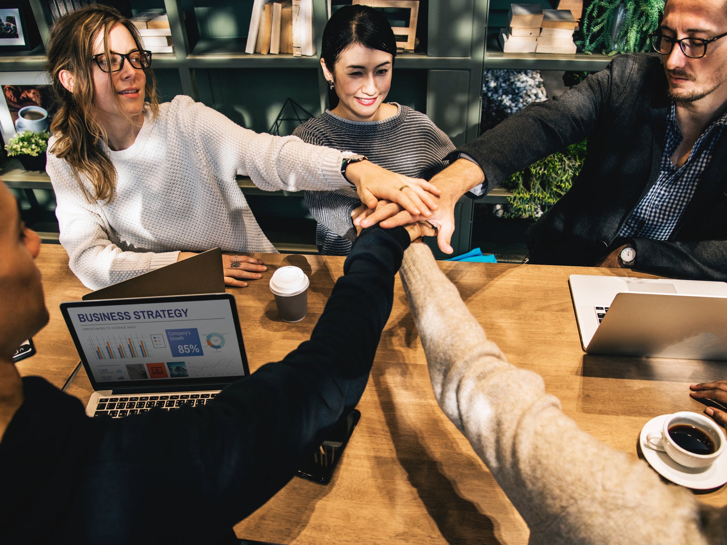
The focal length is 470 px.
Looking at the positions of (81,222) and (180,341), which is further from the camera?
(81,222)

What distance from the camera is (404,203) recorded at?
1.30 meters

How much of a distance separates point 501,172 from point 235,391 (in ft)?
4.08

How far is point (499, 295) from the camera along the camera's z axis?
55.4 inches

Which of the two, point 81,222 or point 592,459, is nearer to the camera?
point 592,459

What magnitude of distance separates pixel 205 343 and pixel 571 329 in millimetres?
968

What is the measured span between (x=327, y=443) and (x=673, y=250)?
1.27 m

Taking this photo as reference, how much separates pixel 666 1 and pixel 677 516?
6.03 ft

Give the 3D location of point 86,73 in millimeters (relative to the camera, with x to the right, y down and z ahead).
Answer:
(-911, -655, 1571)

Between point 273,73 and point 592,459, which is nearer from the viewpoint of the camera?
point 592,459

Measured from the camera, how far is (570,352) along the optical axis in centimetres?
122

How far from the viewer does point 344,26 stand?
1.76 metres

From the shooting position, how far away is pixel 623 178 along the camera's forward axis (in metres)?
1.75

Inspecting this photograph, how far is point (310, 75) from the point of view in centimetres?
306

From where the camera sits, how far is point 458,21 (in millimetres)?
2460

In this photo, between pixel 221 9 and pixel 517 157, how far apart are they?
2.26m

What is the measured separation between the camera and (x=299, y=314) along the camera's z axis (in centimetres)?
135

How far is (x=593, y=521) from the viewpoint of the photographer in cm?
57

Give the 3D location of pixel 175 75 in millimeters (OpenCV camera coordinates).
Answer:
(-1224, -1286, 3090)

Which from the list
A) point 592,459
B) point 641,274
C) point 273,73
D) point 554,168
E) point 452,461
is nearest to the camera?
point 592,459

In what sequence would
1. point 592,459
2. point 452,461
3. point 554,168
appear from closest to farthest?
point 592,459, point 452,461, point 554,168

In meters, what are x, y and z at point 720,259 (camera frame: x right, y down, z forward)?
(1.15, -0.04, 1.46)

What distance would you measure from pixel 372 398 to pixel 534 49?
2285 mm
